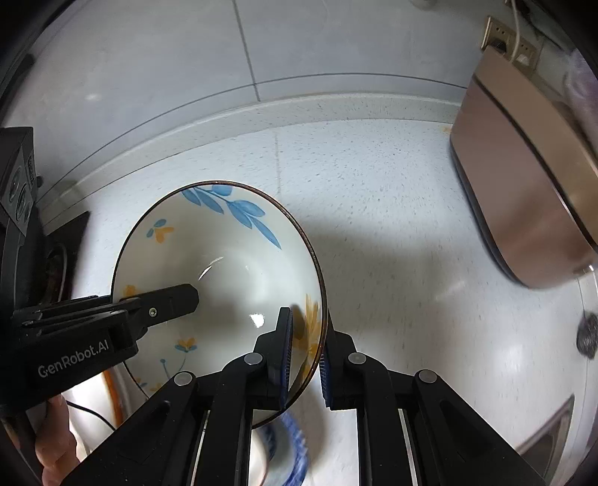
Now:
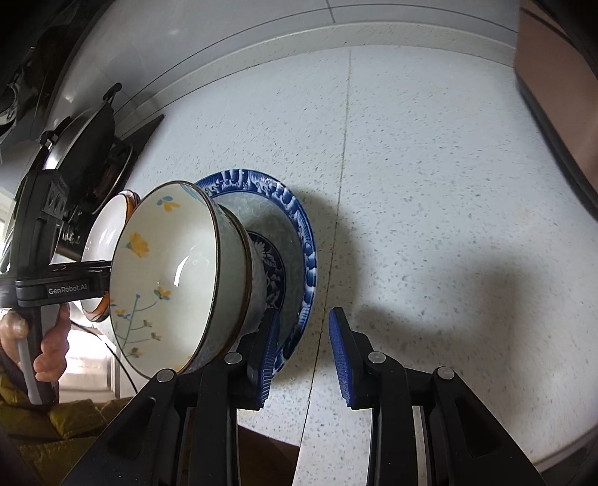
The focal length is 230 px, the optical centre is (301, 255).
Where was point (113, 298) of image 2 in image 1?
moved
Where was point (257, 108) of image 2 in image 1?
hidden
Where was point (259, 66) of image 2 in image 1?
[182, 152]
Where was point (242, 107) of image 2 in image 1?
hidden
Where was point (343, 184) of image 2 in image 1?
hidden
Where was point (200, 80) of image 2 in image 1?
[121, 169]
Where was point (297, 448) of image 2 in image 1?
out of view
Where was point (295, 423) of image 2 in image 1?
out of view
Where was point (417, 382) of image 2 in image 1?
on the gripper
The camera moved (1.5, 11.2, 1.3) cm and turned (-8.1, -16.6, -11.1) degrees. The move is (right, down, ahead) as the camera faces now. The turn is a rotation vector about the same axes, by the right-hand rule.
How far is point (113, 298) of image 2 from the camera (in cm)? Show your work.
In image 1: it moved, so can't triangulate
Estimated depth ≈ 11.5 cm
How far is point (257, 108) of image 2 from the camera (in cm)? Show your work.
In image 1: hidden, so can't triangulate
Estimated depth ≈ 25.7 cm
